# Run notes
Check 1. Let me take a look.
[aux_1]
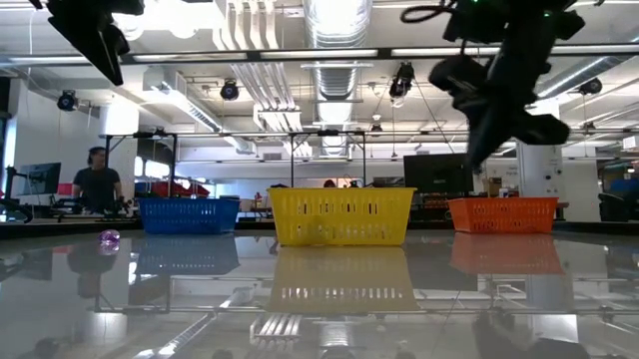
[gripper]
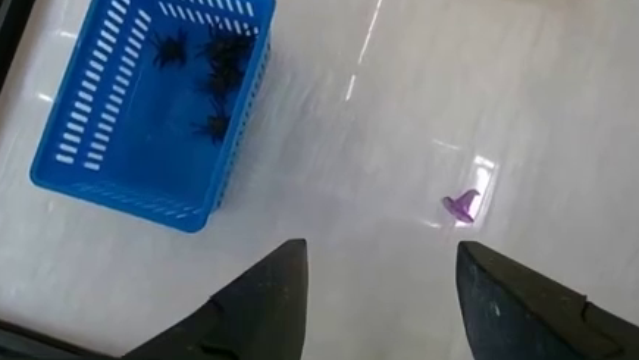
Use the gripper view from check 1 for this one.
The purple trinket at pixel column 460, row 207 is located 22.5 cm from the end effector's fingertips.
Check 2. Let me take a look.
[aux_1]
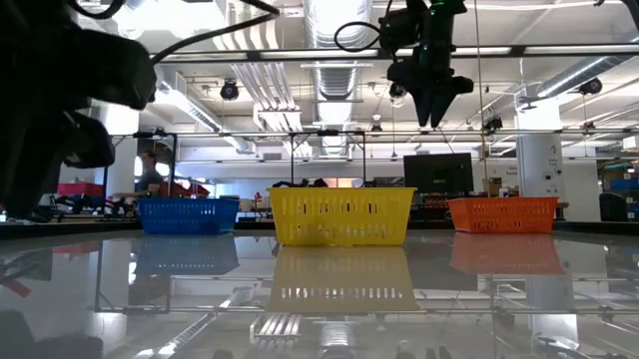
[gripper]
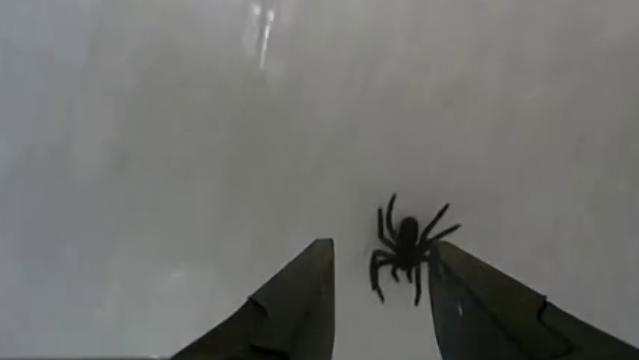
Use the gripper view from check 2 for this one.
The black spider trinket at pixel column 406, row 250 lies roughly 4.4 cm from the fingertips.
